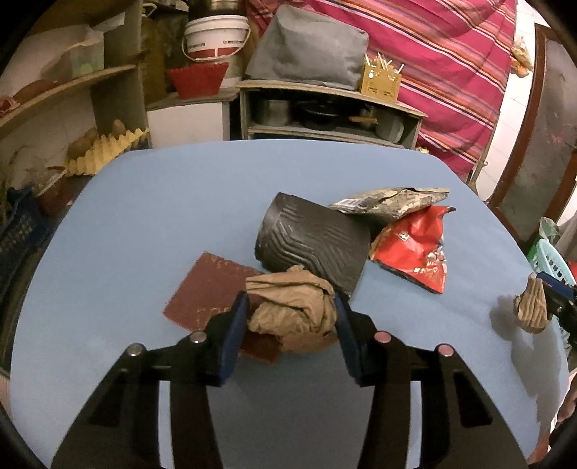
Tell me: the blue table at x=180, y=201 or the dark red sandpaper sheet at x=209, y=288, which is nearer the camera? Reply in plain English.
Answer: Should be the dark red sandpaper sheet.
Check whether the distance from the camera to the black ribbed bag at x=309, y=241 exceeds 30 cm.
Answer: no
Depth check: is the red snack wrapper at x=414, y=248 in front of the crumpled brown paper wad at x=294, y=310 from the camera's point of view?
Answer: no
farther from camera: point x=475, y=233 or the grey crumpled wrapper at x=392, y=201? Reply in plain English.
Answer: That would be point x=475, y=233.
Work out how far the blue table at x=180, y=201 is from point x=260, y=325. Reply in plain English.
Answer: ~19 cm
What depth does the camera see point x=176, y=270 at? Reply in plain English.
Answer: Somewhere near 17 cm.
From where this photo was taken, how far away is point x=413, y=116? Reply in plain English.
Answer: Its depth is about 71 cm.
